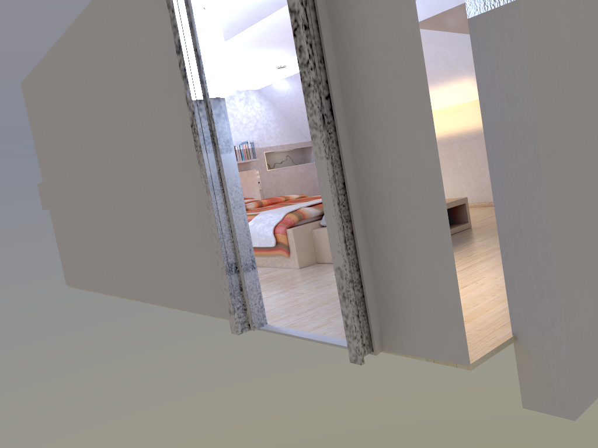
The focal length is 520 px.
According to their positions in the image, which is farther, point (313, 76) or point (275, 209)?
point (275, 209)

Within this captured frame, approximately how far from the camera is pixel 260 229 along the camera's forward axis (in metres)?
4.78

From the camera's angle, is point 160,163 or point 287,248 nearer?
point 160,163

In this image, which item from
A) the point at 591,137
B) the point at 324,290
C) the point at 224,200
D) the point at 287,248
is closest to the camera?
the point at 591,137

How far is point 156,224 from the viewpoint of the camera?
12.7 feet

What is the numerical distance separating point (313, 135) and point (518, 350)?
1.24 metres

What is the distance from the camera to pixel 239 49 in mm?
6114

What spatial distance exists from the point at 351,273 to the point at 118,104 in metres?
2.62

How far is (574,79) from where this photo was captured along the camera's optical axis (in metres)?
2.16

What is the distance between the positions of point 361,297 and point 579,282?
0.89 meters

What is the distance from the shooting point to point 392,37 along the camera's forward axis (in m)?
1.92

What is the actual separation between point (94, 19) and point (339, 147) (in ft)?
9.21

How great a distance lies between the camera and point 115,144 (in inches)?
164

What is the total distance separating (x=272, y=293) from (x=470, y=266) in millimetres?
1402

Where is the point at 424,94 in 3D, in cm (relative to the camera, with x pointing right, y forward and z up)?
(45, 187, 47)

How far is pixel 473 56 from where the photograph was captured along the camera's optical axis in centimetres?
207

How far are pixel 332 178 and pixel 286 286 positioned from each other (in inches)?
76.8

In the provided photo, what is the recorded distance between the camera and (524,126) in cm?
197

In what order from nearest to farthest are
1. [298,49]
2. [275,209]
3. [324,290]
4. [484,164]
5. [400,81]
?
[400,81] < [298,49] < [324,290] < [275,209] < [484,164]

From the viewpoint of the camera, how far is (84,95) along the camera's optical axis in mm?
4467

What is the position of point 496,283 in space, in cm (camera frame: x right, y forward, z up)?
(114, 299, -35)

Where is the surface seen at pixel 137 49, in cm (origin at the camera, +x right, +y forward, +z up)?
(-110, 353, 119)

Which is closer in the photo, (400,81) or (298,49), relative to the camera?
(400,81)
